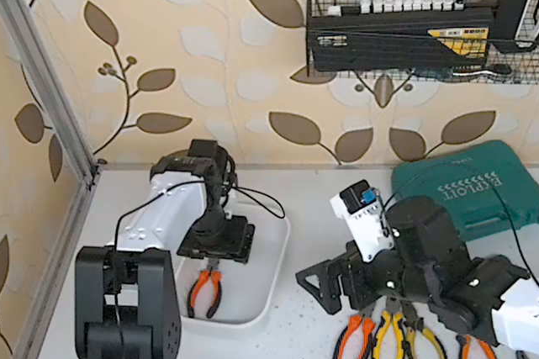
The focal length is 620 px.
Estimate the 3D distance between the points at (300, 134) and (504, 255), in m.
0.450
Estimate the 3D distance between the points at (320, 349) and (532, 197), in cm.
47.7
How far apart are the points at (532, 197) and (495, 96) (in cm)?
19.9
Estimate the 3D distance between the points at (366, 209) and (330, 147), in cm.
52.4
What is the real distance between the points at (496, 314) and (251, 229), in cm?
50.0
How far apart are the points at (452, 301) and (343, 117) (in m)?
0.620
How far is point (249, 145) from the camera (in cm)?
123.3
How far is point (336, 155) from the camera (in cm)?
125.1
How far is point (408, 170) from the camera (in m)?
1.166
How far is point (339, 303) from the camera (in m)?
0.760
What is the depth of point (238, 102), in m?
1.141
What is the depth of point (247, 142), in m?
1.230
